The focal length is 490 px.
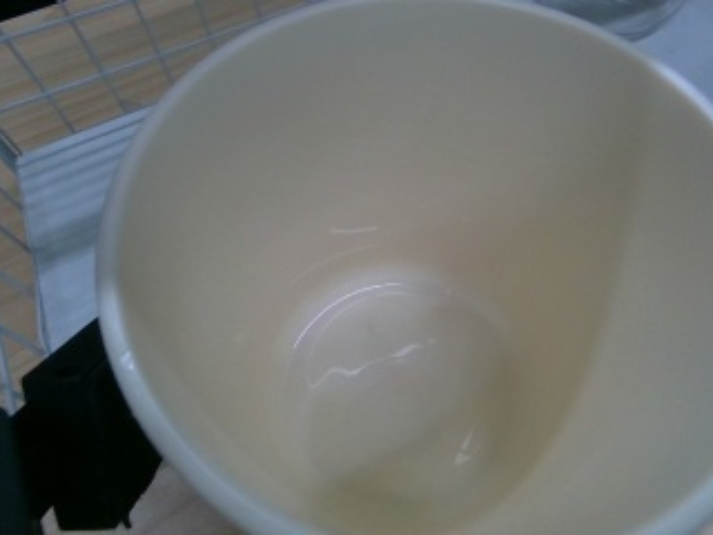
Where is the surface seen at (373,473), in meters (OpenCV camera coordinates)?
(0.004, 0.047, 0.111)

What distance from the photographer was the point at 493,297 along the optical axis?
0.126m

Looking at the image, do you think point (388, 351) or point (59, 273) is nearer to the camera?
point (388, 351)

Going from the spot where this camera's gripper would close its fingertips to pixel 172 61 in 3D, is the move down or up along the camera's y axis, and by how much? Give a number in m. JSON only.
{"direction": "up", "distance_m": 0.121}

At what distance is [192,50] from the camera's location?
0.889 ft

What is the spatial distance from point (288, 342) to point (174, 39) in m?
0.235

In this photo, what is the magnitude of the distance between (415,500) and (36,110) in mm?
275

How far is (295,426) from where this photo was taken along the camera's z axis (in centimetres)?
11.6

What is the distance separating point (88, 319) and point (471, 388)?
13.4 cm

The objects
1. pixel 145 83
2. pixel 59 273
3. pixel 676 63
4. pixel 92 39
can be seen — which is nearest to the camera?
pixel 59 273

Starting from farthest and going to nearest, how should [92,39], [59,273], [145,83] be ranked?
[92,39], [145,83], [59,273]

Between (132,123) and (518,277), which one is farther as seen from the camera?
(132,123)

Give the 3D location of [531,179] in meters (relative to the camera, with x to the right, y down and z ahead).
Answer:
(0.037, -0.018, 0.100)

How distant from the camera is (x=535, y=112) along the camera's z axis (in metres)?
0.093

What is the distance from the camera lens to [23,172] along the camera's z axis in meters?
0.213

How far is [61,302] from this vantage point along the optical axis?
0.176 meters

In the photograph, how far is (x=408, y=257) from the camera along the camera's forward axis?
13.1cm

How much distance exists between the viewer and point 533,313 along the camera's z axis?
0.114 metres

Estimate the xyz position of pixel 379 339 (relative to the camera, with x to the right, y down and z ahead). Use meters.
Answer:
(0.006, 0.019, 0.129)

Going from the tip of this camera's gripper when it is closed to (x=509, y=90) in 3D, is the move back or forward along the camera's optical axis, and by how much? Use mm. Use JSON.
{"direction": "back", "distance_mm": 21}

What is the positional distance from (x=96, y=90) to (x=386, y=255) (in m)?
0.220

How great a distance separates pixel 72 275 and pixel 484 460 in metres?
0.160

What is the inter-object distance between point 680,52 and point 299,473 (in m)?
0.245

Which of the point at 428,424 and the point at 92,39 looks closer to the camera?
the point at 428,424

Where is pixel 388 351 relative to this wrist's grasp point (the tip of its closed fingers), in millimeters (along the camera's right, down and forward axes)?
(-2, 14, 14)

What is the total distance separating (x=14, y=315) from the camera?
193mm

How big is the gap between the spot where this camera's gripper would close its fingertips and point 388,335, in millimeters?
19
